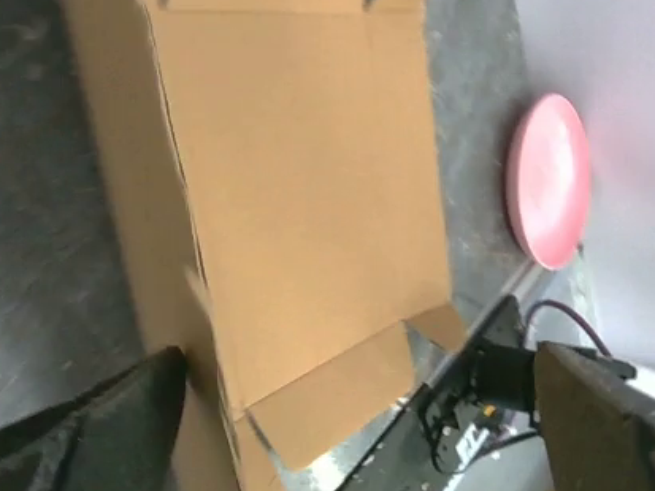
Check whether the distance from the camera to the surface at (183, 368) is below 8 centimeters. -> No.
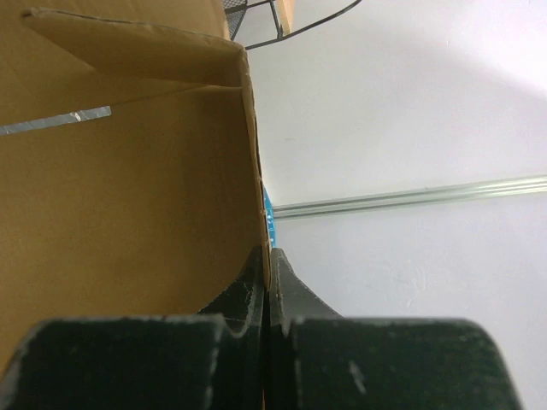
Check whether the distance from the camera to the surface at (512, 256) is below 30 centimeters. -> No.
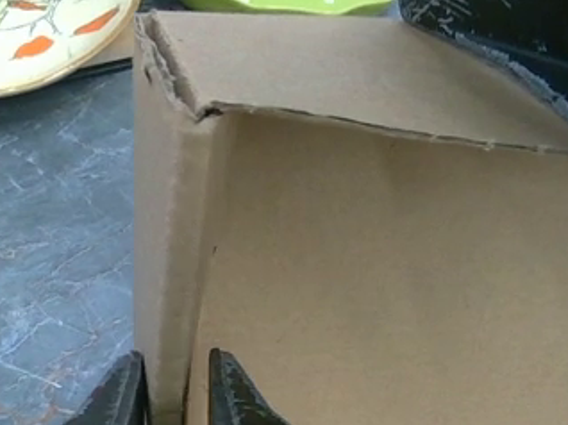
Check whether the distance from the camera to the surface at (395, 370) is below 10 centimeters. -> No.
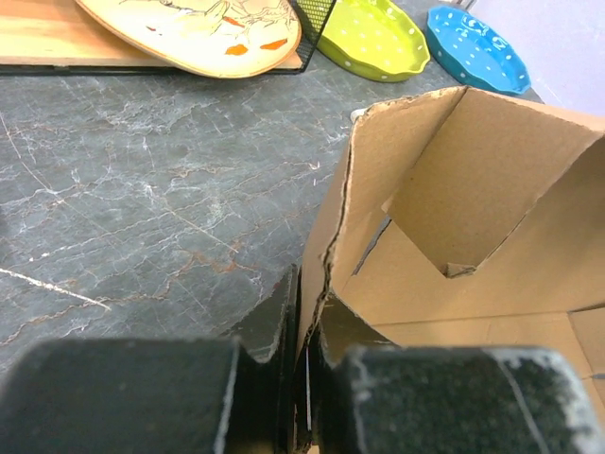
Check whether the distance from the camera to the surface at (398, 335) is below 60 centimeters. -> Yes.
